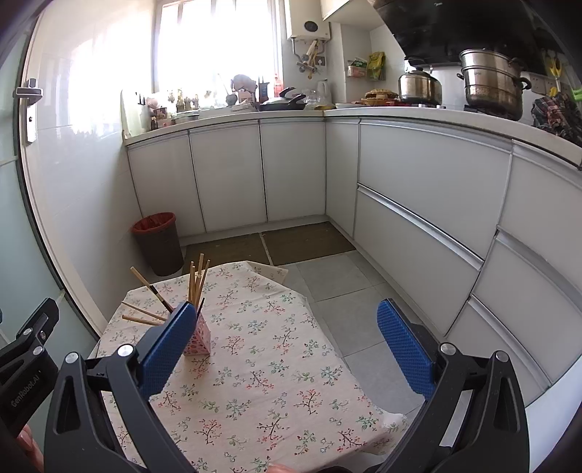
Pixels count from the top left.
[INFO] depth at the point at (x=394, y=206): 821mm
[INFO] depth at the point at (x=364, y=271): 1105mm
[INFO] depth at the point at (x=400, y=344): 79mm
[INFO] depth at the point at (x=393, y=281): 954mm
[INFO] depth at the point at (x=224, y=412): 328mm
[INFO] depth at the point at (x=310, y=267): 1170mm
